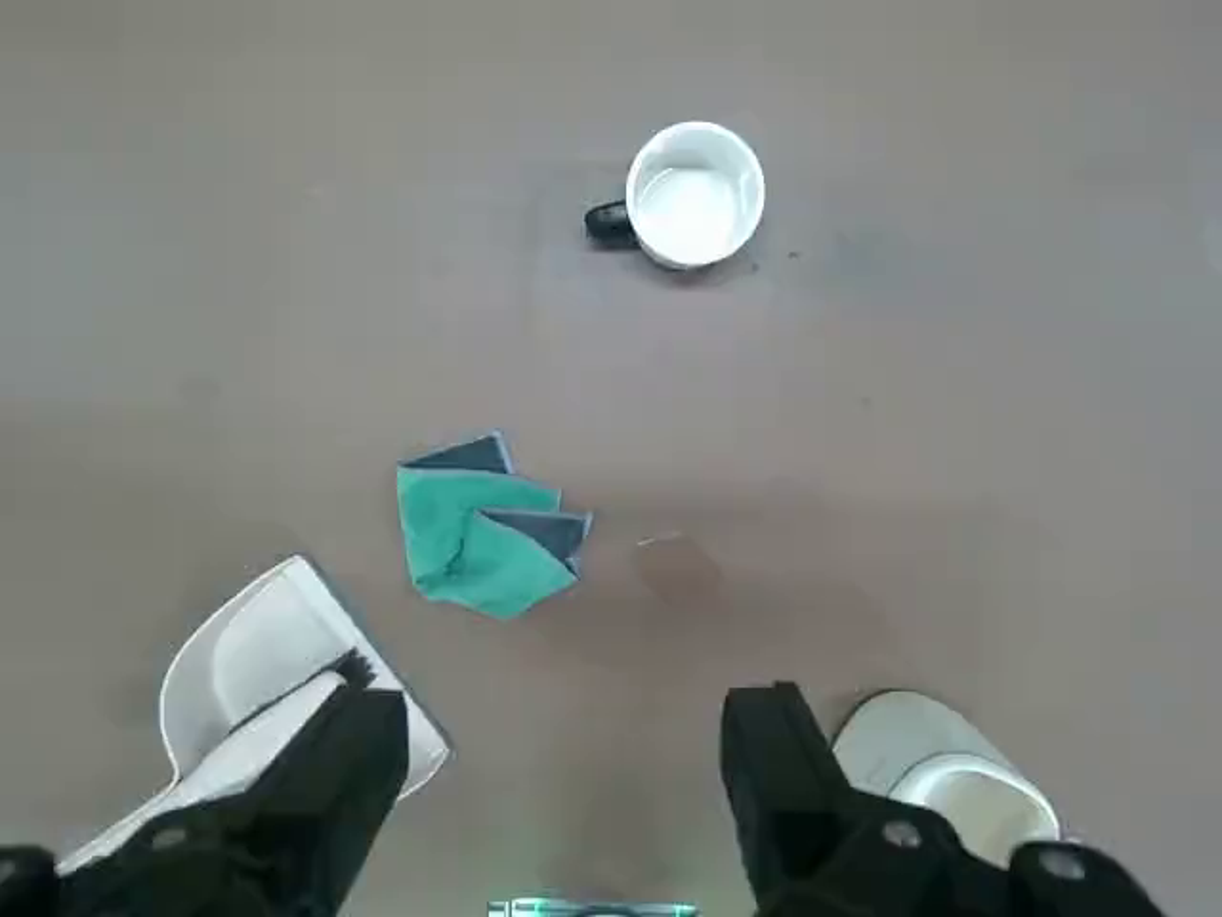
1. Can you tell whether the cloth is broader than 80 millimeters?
yes
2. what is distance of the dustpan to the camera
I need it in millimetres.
Close to 652 millimeters.
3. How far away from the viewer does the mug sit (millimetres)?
Roughly 578 millimeters.
